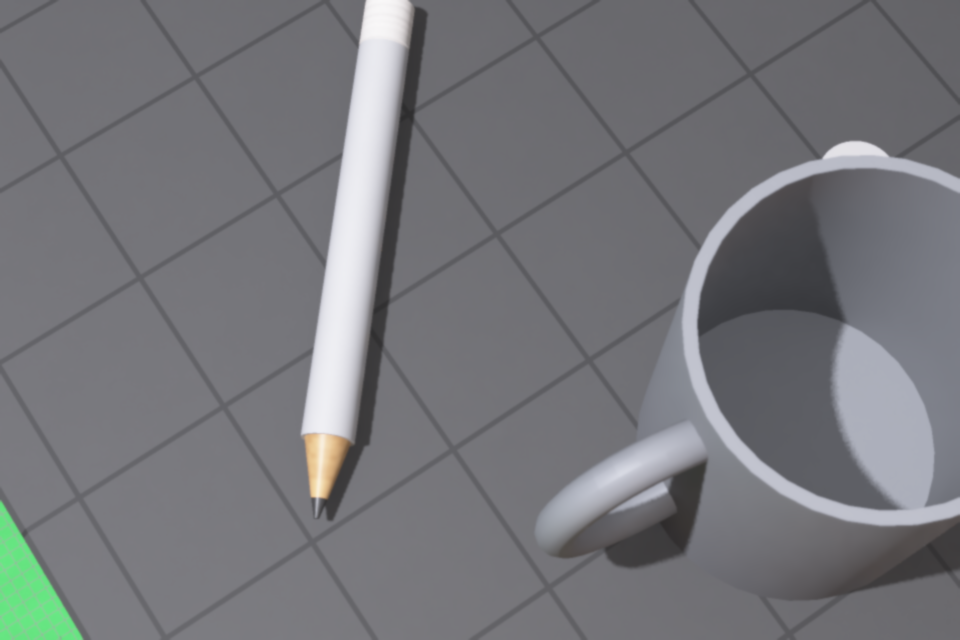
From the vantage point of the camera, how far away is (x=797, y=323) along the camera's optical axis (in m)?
0.43

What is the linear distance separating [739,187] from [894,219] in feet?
0.28

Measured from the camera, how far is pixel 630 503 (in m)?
0.39

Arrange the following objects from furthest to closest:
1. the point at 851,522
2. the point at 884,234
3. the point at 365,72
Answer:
the point at 365,72 → the point at 884,234 → the point at 851,522

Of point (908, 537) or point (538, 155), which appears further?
point (538, 155)

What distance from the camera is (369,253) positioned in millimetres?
425

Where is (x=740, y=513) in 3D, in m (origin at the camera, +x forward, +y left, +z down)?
(0.349, -0.057, 0.042)

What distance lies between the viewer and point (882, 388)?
423 millimetres

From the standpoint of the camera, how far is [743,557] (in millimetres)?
378

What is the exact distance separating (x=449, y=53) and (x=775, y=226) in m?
0.13

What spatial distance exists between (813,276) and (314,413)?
131 millimetres

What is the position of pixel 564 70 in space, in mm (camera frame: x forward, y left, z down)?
(456, -24, -71)

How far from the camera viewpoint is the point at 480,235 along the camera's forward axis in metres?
0.44

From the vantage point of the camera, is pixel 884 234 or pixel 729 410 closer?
pixel 884 234

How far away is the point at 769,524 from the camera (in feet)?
1.12

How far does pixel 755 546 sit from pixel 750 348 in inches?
3.01

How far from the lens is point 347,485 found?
41.8 cm
